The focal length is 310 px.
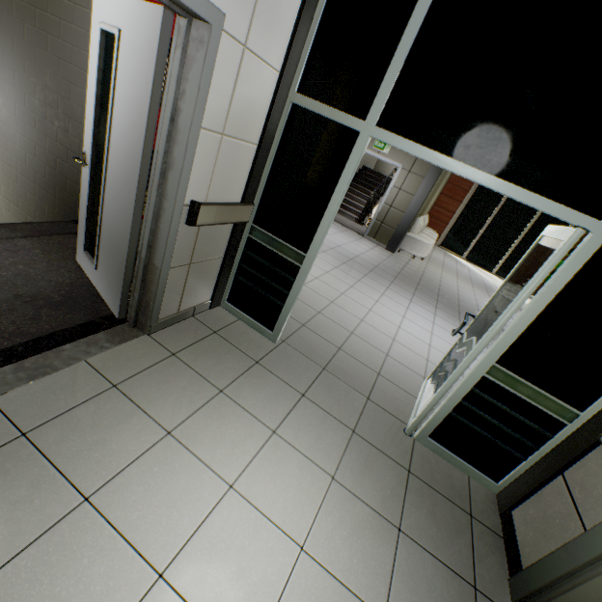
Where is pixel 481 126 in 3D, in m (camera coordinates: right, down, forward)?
(1.15, -1.11, 1.98)

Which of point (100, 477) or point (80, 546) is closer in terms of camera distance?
point (80, 546)

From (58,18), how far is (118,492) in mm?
4325

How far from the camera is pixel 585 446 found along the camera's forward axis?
79.8 inches

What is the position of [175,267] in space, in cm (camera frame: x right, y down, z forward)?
(-98, -26, 239)

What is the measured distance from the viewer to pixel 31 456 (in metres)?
1.52

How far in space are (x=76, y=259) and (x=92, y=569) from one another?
2612 mm

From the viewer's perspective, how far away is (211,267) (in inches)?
111

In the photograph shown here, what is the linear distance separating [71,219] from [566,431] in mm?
5379

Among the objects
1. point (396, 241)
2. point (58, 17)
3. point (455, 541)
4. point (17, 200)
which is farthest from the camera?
point (396, 241)

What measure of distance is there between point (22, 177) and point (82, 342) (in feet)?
11.1

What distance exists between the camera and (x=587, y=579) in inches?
61.9

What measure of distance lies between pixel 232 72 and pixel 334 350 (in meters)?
2.60

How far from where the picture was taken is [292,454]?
2.11 m

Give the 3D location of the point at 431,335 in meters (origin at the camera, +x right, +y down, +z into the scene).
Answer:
(2.08, 0.54, 4.92)

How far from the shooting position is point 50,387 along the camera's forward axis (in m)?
1.85

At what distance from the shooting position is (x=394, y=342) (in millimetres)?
4192

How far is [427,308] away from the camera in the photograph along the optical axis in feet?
19.7

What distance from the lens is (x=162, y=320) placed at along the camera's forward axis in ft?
8.48

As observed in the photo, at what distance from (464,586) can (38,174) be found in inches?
227

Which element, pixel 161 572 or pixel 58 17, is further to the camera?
pixel 58 17

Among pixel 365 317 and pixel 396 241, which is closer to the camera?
pixel 365 317

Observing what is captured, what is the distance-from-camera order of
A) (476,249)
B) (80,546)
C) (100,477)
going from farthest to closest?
(476,249), (100,477), (80,546)
